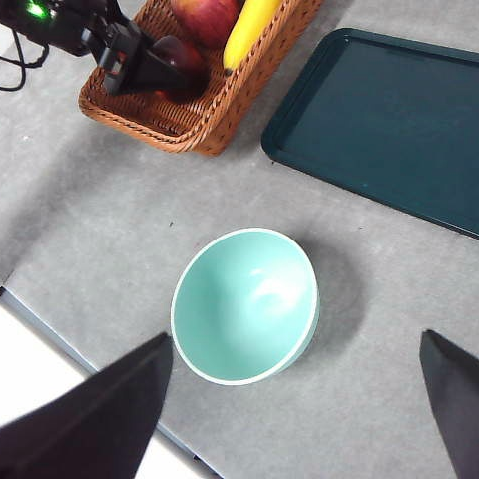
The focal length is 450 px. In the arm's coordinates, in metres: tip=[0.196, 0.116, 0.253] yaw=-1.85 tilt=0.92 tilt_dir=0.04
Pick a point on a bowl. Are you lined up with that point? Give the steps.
Bowl: at (244, 306)
Where the gripper would land if it went straight down: (418, 427)
Error right in the image: about -0.134 m
Error up in the image: about 0.098 m
Image right, in the arm's axes = (cos(yaw), sin(yaw)) = (cos(-1.85), sin(-1.85)) = (-0.276, -0.961)
Image up, in the arm's axes = (-sin(yaw), cos(yaw)) = (0.961, -0.276)
Move = error right * image right + error up * image up = -0.134 * (-0.276, -0.961) + 0.098 * (0.961, -0.276) = (0.131, 0.102) m
New position = tip + move = (0.196, 0.116) + (0.131, 0.102) = (0.327, 0.218) m
Distance to move = sqrt(0.131^2 + 0.102^2) = 0.166 m
Lined up (within 0.02 m)? 0.166 >= 0.02, so no
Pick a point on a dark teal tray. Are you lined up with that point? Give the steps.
Dark teal tray: at (464, 140)
Where the gripper would land if it went straight down: (418, 427)
Error right in the image: about 0.066 m
Error up in the image: about 0.221 m
Image right, in the arm's axes = (cos(yaw), sin(yaw)) = (cos(-1.85), sin(-1.85)) = (-0.276, -0.961)
Image up, in the arm's axes = (-sin(yaw), cos(yaw)) = (0.961, -0.276)
Move = error right * image right + error up * image up = 0.066 * (-0.276, -0.961) + 0.221 * (0.961, -0.276) = (0.194, -0.124) m
New position = tip + move = (0.196, 0.116) + (0.194, -0.124) = (0.390, -0.008) m
Distance to move = sqrt(0.194^2 + (-0.124)^2) = 0.230 m
Lined up (within 0.02 m)? 0.230 >= 0.02, so no
